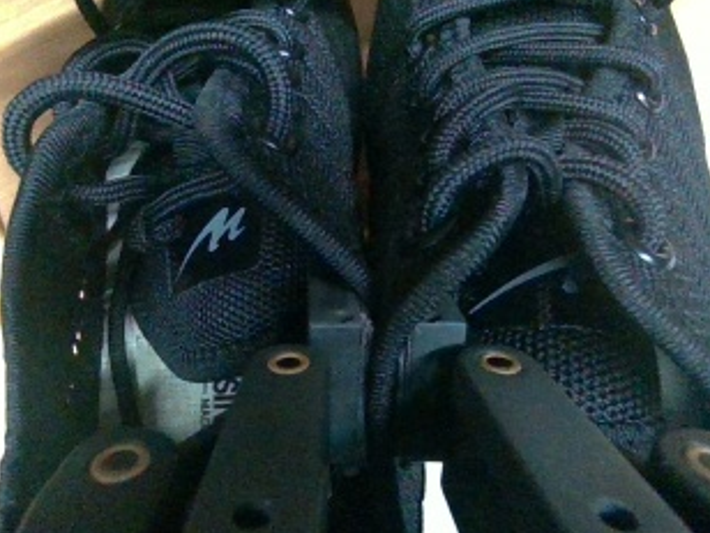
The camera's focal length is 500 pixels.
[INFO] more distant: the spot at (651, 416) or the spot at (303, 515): The spot at (651, 416).
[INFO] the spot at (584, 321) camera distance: 88 mm.
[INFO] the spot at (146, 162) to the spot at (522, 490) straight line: 87 mm.
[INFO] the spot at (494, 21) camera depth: 110 mm.
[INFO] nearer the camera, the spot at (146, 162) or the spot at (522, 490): The spot at (522, 490).
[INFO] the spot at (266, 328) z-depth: 93 mm.
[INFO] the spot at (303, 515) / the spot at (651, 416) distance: 61 mm.
